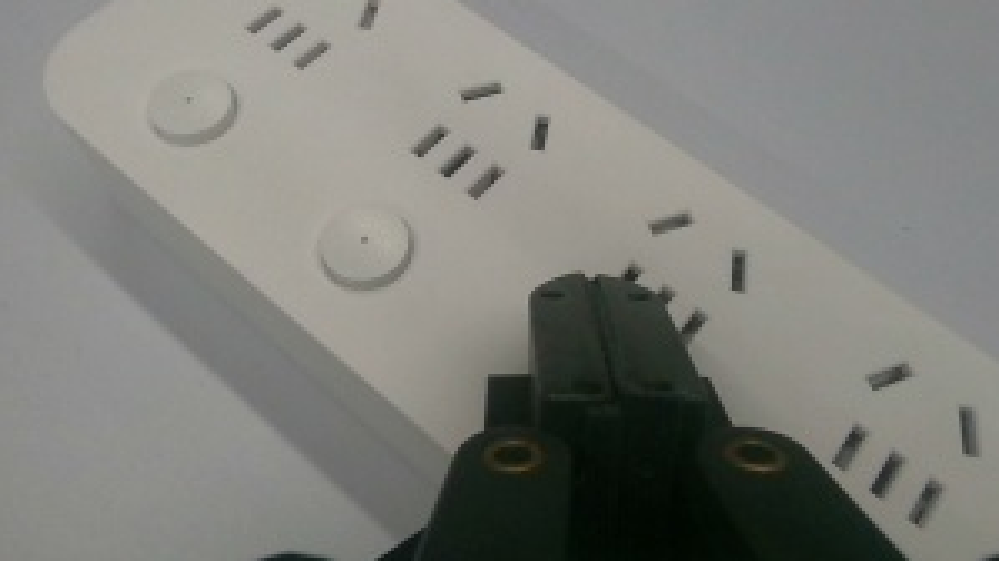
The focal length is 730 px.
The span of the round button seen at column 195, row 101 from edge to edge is 15 mm.
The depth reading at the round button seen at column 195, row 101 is 125 mm.
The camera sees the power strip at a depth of 123 mm.
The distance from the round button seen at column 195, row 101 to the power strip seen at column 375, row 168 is 34 mm.
